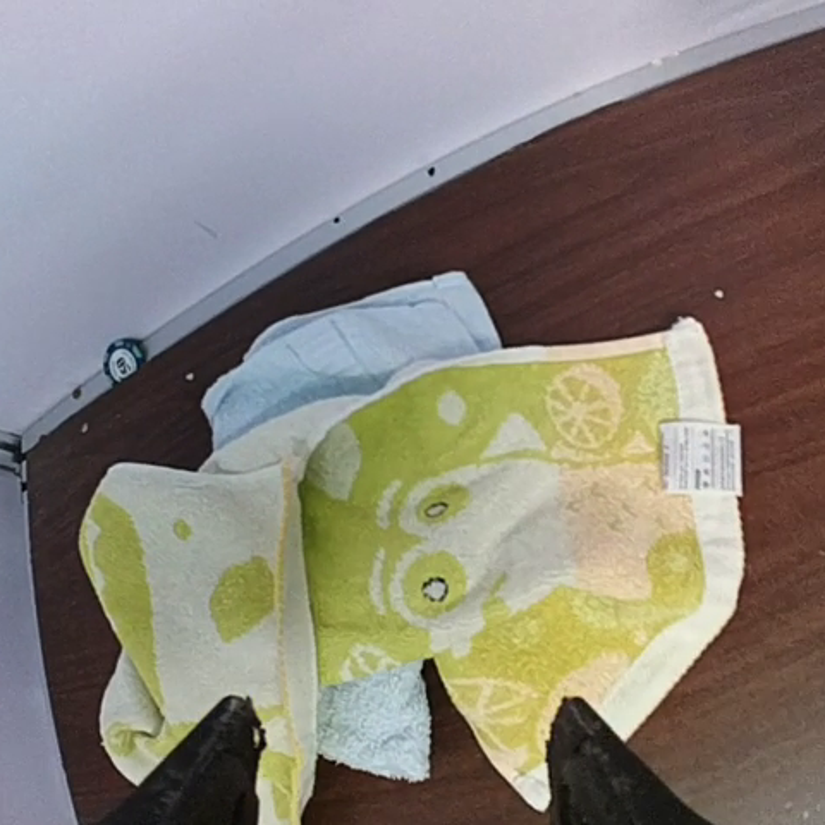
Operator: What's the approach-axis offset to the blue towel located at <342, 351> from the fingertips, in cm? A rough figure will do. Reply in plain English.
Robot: The forward distance from the fingertips along the tool axis to the blue towel located at <342, 351> is 17 cm.
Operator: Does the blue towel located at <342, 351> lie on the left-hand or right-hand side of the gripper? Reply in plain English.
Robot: To reach the blue towel located at <342, 351>, the hand has to go left.
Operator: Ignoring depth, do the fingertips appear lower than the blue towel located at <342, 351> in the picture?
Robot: Yes.
